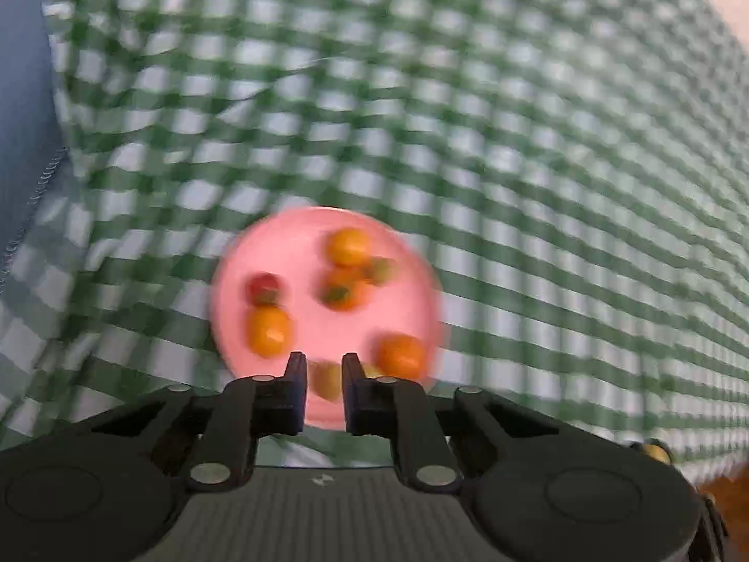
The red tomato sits 306 millimetres from the camera.
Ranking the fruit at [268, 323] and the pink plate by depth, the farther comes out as the pink plate.
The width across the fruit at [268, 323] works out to 37 millimetres.
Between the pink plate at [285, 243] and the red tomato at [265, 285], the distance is 56 millimetres.
